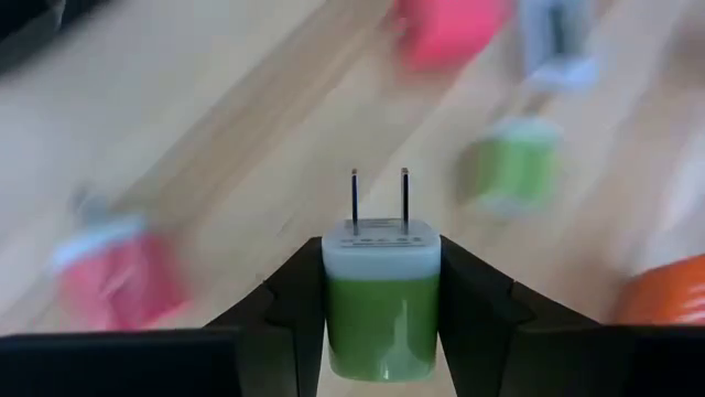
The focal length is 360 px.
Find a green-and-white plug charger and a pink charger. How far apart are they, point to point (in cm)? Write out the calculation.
Green-and-white plug charger: at (380, 251), depth ≈ 8.2 cm
Pink charger: at (452, 27), depth ≈ 15.8 cm
Difference in the image plane ≈ 9.5 cm
Depth difference = 15.8 − 8.2 = 7.6 cm
Straight-line distance = √(difference in the image plane² + depth difference²) = √(9.5² + 7.6²) = 12.2 cm
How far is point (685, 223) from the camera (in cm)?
19.5
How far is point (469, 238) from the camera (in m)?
0.167
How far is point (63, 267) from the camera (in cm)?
10.6
